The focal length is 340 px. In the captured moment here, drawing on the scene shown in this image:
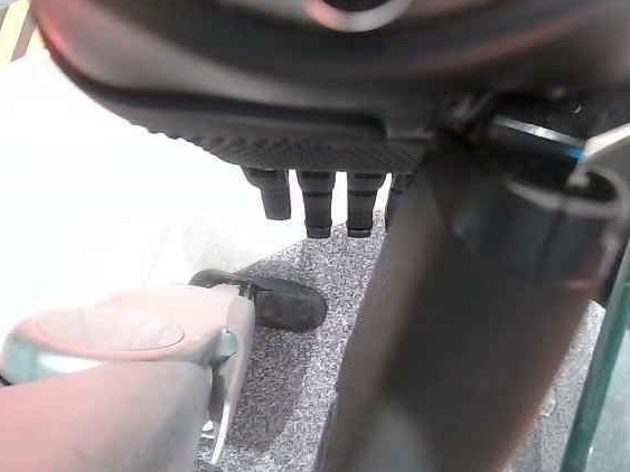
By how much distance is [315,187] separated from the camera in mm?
179

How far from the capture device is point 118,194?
53.6cm

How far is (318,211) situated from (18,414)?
14.6 cm

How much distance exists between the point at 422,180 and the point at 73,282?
59.1cm

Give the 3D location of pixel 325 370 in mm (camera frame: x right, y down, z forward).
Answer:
(17, 214, 526)

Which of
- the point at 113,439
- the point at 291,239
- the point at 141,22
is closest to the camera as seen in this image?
the point at 141,22

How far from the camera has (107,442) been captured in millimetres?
117

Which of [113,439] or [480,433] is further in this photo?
[113,439]

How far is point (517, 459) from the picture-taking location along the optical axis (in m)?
0.547

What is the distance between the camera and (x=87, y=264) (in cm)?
52.2

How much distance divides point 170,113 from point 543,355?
0.082 metres

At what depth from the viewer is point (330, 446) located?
9.7 centimetres

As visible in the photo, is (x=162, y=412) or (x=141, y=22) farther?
(x=162, y=412)

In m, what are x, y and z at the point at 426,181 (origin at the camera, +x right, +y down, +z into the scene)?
(0.022, -0.010, 0.065)

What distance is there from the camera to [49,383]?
133 millimetres

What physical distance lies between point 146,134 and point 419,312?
57.6cm

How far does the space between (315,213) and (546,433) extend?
0.655 m

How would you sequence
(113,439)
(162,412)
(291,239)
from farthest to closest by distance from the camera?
(291,239)
(162,412)
(113,439)

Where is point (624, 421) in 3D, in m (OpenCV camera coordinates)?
(0.564, 0.336, 0.564)

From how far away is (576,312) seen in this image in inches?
2.25

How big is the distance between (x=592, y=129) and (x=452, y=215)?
3.1 centimetres

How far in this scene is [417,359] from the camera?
0.068 m
